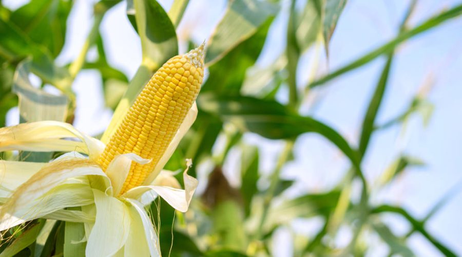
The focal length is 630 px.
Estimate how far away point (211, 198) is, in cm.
126.2
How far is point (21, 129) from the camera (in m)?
0.702
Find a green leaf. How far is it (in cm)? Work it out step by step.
Pixel: (270, 120)
Edge pixels: (197, 98), (356, 153)
Apparent size = sqrt((356 - 197)^2 + (153 - 98)^2) = 168 px
True size ≈ 28.0 cm
Distance = focal length * true size / apparent size = 630 * 28.0 / 168 = 105.0 cm
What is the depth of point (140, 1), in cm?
79.3
